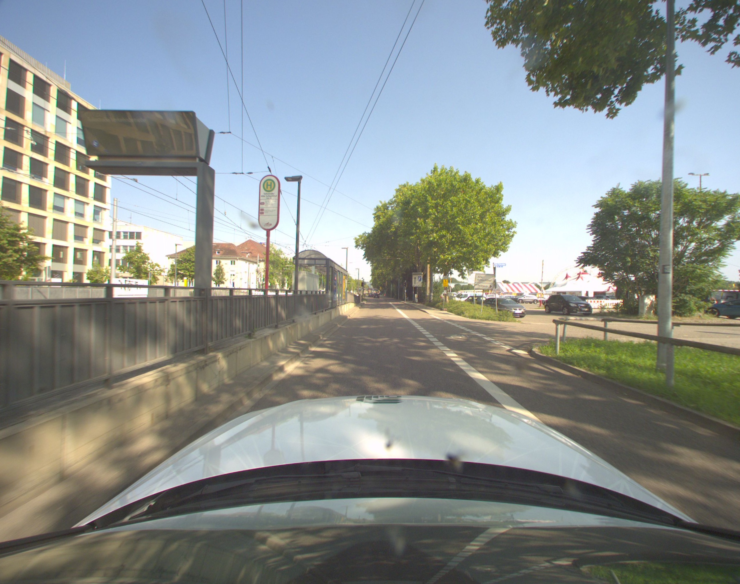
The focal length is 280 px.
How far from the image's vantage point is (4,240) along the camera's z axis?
67.2ft

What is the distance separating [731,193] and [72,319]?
113ft

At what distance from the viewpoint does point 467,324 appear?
1281 centimetres

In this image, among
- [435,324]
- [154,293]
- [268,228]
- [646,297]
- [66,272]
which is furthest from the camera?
[66,272]

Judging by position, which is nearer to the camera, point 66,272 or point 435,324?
point 435,324

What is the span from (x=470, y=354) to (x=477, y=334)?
3.42 meters

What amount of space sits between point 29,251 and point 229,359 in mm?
32031

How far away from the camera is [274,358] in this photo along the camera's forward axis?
18.6 ft

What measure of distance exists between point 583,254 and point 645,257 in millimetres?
3700

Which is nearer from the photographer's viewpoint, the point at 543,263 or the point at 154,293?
the point at 154,293

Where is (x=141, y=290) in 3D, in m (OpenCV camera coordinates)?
(-16.81, -0.02, 19.88)

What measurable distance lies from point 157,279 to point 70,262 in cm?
1937

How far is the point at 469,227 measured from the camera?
23666 mm

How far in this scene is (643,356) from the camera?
5.58m

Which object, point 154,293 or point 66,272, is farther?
point 66,272

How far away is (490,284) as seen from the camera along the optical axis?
58.4 ft

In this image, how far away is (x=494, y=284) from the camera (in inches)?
700

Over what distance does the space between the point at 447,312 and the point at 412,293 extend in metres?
30.6

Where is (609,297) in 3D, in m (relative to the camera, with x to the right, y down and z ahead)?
(28.30, 0.88, 33.51)

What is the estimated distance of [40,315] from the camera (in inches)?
426

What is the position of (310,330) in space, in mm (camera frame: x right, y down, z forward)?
(-2243, 1389, 9585)

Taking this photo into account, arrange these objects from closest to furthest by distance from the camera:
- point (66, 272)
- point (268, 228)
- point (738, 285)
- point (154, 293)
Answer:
point (268, 228), point (154, 293), point (738, 285), point (66, 272)

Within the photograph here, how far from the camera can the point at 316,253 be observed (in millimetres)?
14972
